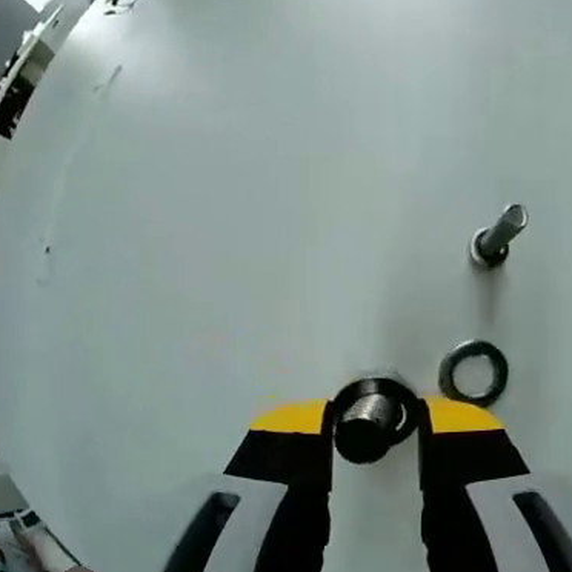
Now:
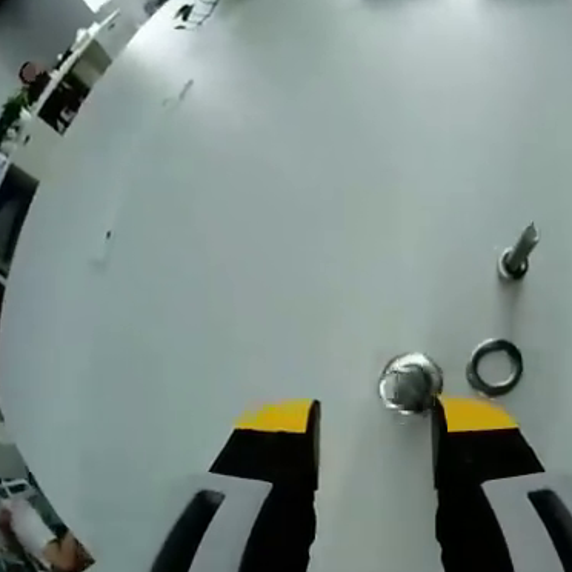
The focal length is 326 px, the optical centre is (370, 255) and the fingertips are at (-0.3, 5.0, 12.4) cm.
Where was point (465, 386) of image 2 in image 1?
[440, 395]
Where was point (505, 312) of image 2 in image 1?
[481, 304]
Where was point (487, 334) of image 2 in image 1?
[462, 332]
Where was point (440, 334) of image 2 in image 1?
[409, 336]
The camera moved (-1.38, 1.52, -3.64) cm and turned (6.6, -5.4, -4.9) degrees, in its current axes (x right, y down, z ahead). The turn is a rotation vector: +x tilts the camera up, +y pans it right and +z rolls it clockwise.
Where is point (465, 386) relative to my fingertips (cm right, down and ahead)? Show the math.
In image 1: (440, 395)
Lens distortion: large, but it mostly cancels out here
With the camera's turn undone = (440, 395) rotated by (-6.6, 5.4, 4.9) degrees = (463, 454)
Parallax in y = 454 - 386 = 68 px
Pixels from centre = 454 - 255 = 199 px
Depth = (focal length × move down - pixels from centre × move ahead) / parallax = (326 × 1.52 - 199 × (-3.64)) / 68 = (495.52 - (-724.36)) / 68 = 1219.88 / 68 = 17.9 cm
Right of the camera ≈ 5.7 cm
Down from the camera ≈ 7.9 cm
Offset = (right, down, depth) - fingertips = (5.7, 7.9, 17.9) - (-0.3, 5.0, 12.4) = (6.0, 2.9, 5.5) cm
If I closed now, would that point be between the fingertips? no
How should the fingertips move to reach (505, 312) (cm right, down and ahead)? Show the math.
In image 1: (481, 304)
Lens distortion: small
With the camera's turn undone = (481, 304) rotated by (-6.6, 5.4, 4.9) degrees = (513, 357)
Parallax in y = 357 - 312 = 45 px
Pixels from centre = 357 - 255 = 102 px
Depth = (focal length × move down - pixels from centre × move ahead) / parallax = (326 × 1.52 - 102 × (-3.64)) / 45 = (495.52 - (-371.28)) / 45 = 866.8 / 45 = 19.3 cm
Right of the camera ≈ 8.6 cm
Down from the camera ≈ 3.7 cm
Offset = (right, down, depth) - fingertips = (8.6, 3.7, 19.3) - (-0.3, 5.0, 12.4) = (8.9, -1.3, 6.9) cm
If I closed now, would that point be between the fingertips? no
